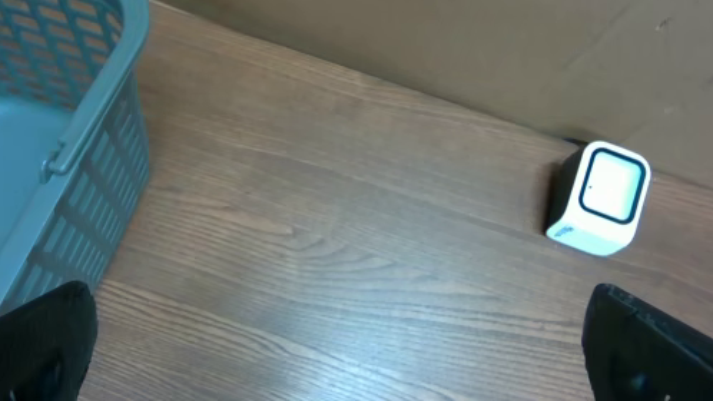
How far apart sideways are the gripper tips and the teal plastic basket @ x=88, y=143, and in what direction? Left 16 cm.
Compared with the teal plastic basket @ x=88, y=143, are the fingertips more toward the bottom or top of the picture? Bottom.
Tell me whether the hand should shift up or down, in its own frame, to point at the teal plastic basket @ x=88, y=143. Down.
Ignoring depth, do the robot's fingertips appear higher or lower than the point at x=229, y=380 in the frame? Higher.
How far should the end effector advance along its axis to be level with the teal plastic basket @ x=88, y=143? Approximately 20 cm.
